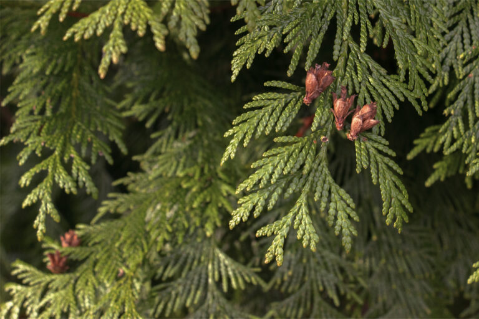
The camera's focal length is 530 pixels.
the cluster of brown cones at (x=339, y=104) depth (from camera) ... 141 mm
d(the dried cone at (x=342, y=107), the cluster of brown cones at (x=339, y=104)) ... 1 mm
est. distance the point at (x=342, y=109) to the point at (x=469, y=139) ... 45 mm
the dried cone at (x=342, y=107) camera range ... 141 mm
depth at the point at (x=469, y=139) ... 158 mm
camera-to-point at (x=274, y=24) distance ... 147 mm
